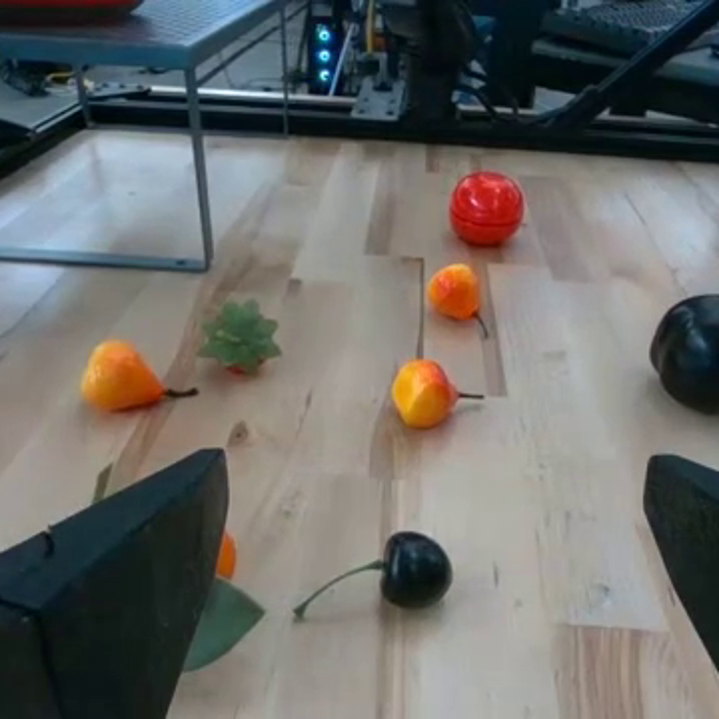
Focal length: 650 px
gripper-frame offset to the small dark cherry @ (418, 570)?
0.2cm right, 8.2cm down, 8.2cm forward
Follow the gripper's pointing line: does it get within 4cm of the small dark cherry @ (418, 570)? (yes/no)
no
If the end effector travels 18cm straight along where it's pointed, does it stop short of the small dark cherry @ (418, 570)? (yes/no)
no
